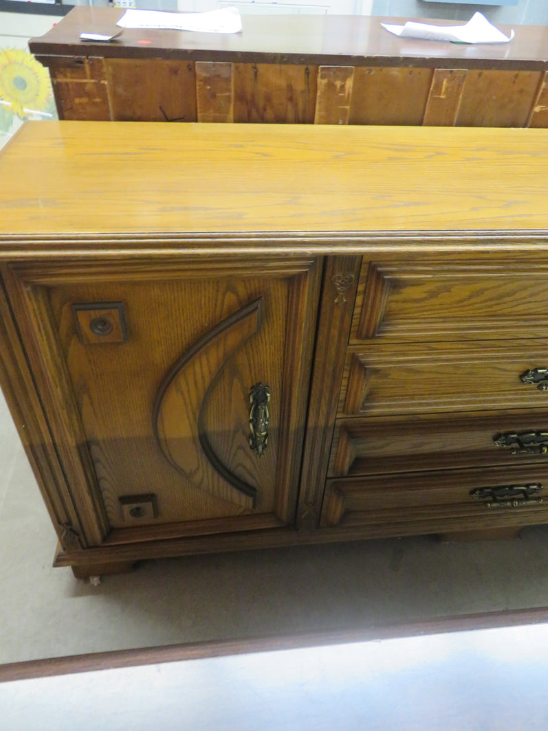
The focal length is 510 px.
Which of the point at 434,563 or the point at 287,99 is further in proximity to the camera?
the point at 434,563

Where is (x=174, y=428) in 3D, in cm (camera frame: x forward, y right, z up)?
(87, -17, -11)

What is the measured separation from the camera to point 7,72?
67.6 inches

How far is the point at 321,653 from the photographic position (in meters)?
0.39

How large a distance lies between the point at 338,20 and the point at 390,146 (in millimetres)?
589

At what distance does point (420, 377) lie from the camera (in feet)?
2.81

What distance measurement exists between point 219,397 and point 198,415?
2.0 inches

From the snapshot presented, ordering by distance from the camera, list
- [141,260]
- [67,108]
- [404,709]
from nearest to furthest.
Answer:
[404,709] < [141,260] < [67,108]

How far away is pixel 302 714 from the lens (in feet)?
1.19

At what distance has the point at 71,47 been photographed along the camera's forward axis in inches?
35.1

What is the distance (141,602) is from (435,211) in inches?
37.4

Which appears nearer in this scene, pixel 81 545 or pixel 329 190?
pixel 329 190

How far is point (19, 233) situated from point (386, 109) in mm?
758

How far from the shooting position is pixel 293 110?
3.29 feet

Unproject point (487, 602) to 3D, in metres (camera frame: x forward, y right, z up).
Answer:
(1.12, 0.47, -0.52)

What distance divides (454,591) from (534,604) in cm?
17

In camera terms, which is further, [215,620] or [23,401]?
[215,620]

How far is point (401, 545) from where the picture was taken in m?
1.21

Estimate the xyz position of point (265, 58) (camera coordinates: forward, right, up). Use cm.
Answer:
(93, -2, 56)

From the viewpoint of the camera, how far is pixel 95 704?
1.20 ft

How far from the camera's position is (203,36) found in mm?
1028

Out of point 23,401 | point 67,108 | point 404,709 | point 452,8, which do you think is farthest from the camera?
point 452,8

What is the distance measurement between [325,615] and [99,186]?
3.04 ft
